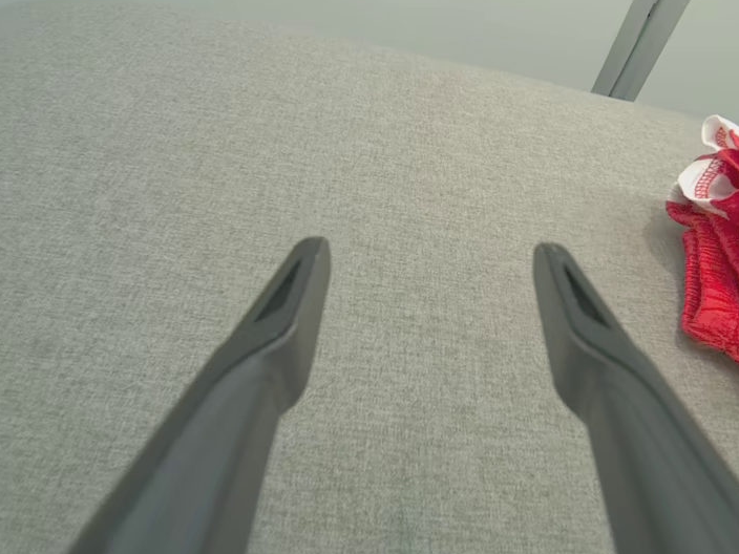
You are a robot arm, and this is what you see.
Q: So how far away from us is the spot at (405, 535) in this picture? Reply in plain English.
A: Close to 6.4 in.
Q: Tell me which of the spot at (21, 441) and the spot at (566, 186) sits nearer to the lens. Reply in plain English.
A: Looks like the spot at (21, 441).
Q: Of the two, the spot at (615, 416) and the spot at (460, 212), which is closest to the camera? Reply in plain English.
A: I'd say the spot at (615, 416).
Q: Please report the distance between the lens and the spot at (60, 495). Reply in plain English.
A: 6.2 in.
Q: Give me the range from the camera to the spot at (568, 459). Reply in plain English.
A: Close to 7.2 in.
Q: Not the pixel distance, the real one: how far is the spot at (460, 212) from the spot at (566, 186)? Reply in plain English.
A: Approximately 3.0 in.
